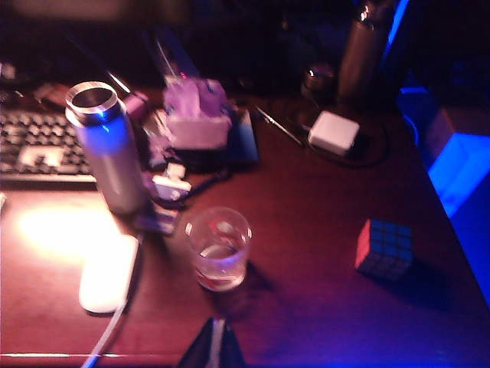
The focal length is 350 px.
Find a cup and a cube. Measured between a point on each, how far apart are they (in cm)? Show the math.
Cup: at (218, 233), depth: about 49.4 cm
Cube: at (385, 256), depth: about 46.2 cm
Gap across the image: about 22.6 cm
Depth gap = 49.4 - 46.2 = 3.2 cm
Distance = sqrt(gap across the image^2 + depth gap^2) = sqrt(22.6^2 + 3.2^2) = 22.8 cm
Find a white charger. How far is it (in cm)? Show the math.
Position in the image: (332, 133)
Edges: (313, 125), (354, 141)
Apparent size = sqrt((354 - 313)^2 + (141 - 125)^2) = 44 px
Physical size: about 8.2 cm
Distance = focal length * physical size / apparent size = 350 * 8.2 / 44 = 65.2 cm
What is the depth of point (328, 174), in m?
0.633
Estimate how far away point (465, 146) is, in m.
0.693
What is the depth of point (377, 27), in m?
0.632
